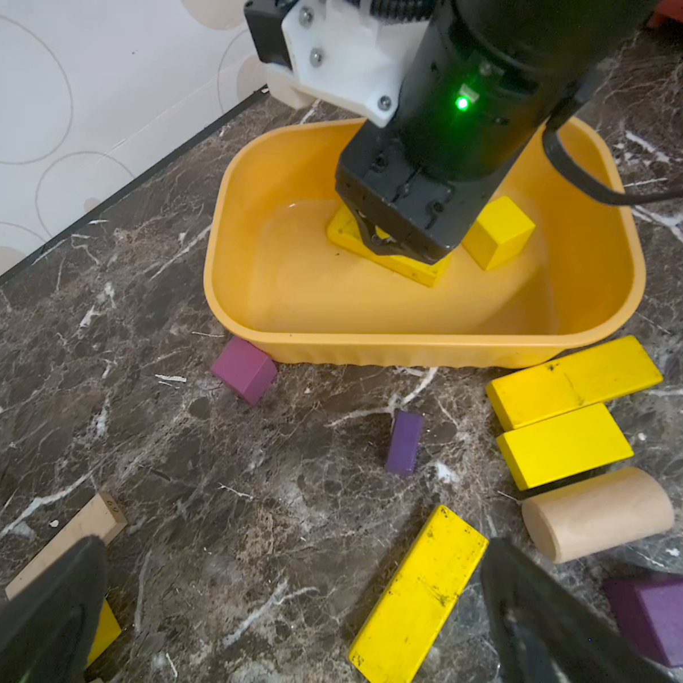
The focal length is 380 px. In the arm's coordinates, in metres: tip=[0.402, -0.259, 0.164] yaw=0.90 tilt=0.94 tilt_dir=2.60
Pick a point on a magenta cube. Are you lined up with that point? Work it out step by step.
Magenta cube: at (243, 366)
Going straight down, the gripper lands at: (338, 548)
Gap right in the image ≈ -0.056 m
Gap up in the image ≈ 0.101 m
Image right, in the arm's axes = (cos(yaw), sin(yaw)) = (cos(0.90), sin(0.90)) = (0.622, 0.783)
Image up, in the arm's axes = (-sin(yaw), cos(yaw)) = (-0.783, 0.622)
Move = gap right × image right + gap up × image up = -0.056 × (0.622, 0.783) + 0.101 × (-0.783, 0.622) = (-0.114, 0.019) m
New position = tip + move = (0.402, -0.259) + (-0.114, 0.019) = (0.288, -0.240) m
Length of the move = √((-0.114)² + 0.019²) = 0.116 m
Lined up (within 0.02 m)? 0.116 ≥ 0.02, so no
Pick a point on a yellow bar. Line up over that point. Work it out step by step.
Yellow bar: at (402, 627)
Going straight down, the gripper lands at: (338, 548)
Gap right in the image ≈ 0.032 m
Gap up in the image ≈ -0.034 m
Image right, in the arm's axes = (cos(yaw), sin(yaw)) = (cos(0.90), sin(0.90)) = (0.622, 0.783)
Image up, in the arm's axes = (-sin(yaw), cos(yaw)) = (-0.783, 0.622)
Move = gap right × image right + gap up × image up = 0.032 × (0.622, 0.783) + (-0.034) × (-0.783, 0.622) = (0.047, 0.004) m
New position = tip + move = (0.402, -0.259) + (0.047, 0.004) = (0.449, -0.255) m
Length of the move = √(0.047² + 0.004²) = 0.047 m
Lined up to begin with (within 0.02 m)? 0.047 ≥ 0.02, so no
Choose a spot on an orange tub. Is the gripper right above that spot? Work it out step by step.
Orange tub: at (296, 295)
Going straight down, the gripper lands at: (338, 548)
Gap right in the image ≈ -0.024 m
Gap up in the image ≈ 0.164 m
Image right, in the arm's axes = (cos(yaw), sin(yaw)) = (cos(0.90), sin(0.90)) = (0.622, 0.783)
Image up, in the arm's axes = (-sin(yaw), cos(yaw)) = (-0.783, 0.622)
Move = gap right × image right + gap up × image up = -0.024 × (0.622, 0.783) + 0.164 × (-0.783, 0.622) = (-0.143, 0.083) m
New position = tip + move = (0.402, -0.259) + (-0.143, 0.083) = (0.259, -0.176) m
Length of the move = √((-0.143)² + 0.083²) = 0.165 m
Lined up (within 0.02 m)? 0.165 ≥ 0.02, so no
